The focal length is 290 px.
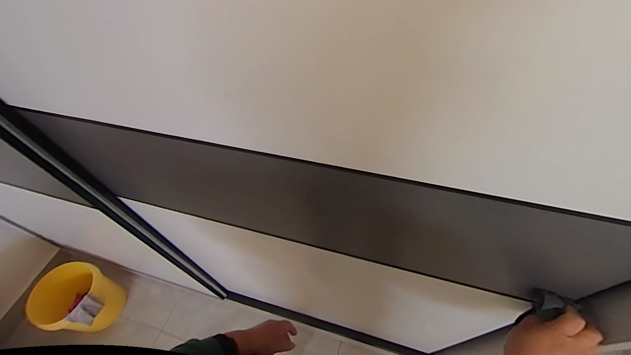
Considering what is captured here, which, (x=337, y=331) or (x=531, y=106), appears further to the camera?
(x=337, y=331)

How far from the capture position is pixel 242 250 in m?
1.040

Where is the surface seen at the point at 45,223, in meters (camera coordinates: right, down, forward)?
(-0.958, 0.164, 1.010)

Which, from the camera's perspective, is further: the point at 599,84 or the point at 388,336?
the point at 388,336

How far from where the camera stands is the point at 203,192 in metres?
0.890

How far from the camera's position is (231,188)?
3.070 ft

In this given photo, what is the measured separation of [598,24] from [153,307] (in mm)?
1629

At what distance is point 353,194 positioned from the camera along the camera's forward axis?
1.061m

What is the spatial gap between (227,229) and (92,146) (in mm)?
468

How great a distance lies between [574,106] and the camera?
426mm

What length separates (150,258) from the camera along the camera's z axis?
1284mm

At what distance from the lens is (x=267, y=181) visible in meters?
0.991

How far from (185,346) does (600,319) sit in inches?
23.50

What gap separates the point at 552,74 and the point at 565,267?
0.287 meters

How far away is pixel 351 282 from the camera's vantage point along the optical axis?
3.738 feet

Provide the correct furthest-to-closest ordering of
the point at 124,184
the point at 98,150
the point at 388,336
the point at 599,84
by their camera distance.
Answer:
the point at 388,336 → the point at 124,184 → the point at 98,150 → the point at 599,84

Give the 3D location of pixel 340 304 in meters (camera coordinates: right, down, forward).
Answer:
(0.101, 0.511, 1.145)

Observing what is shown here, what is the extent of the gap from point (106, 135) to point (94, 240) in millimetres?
746

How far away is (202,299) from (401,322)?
0.861 m

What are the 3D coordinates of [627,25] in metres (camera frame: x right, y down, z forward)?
(0.403, -0.196, 0.368)

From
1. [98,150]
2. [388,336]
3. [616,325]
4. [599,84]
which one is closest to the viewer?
[616,325]

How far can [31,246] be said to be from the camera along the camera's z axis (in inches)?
44.95

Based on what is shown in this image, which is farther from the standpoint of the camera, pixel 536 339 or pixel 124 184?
pixel 124 184
